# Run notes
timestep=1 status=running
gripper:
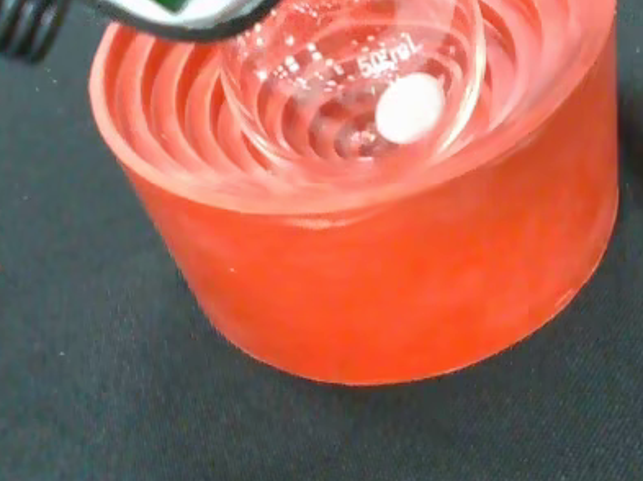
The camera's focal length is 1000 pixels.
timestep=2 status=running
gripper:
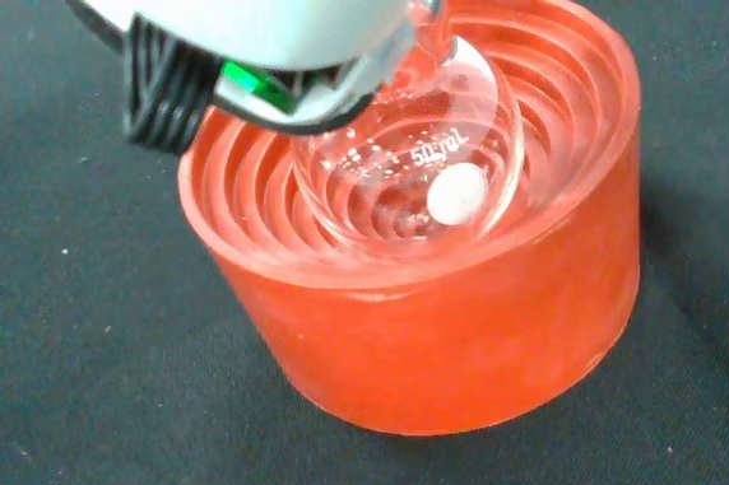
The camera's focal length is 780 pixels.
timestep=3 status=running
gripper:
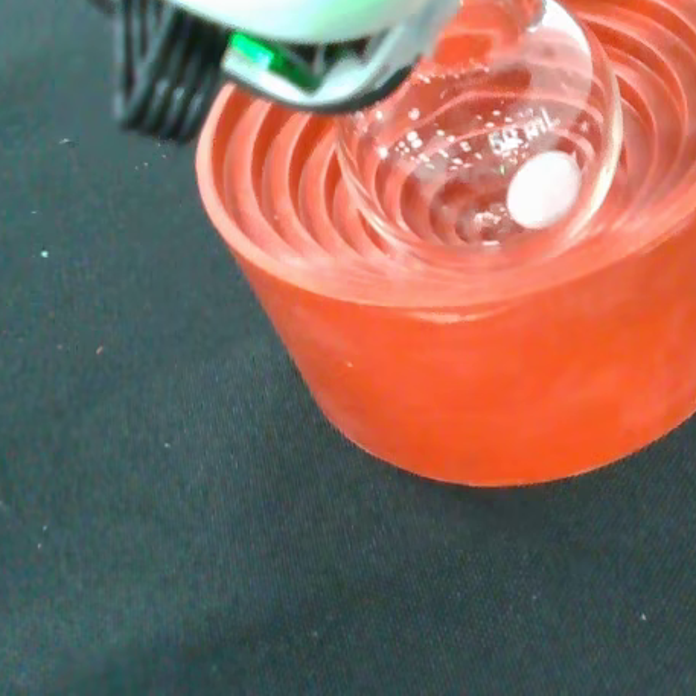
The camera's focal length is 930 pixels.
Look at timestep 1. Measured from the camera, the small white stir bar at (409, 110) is 6.5 inches away.
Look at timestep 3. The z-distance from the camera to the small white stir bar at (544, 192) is 5.6 inches.
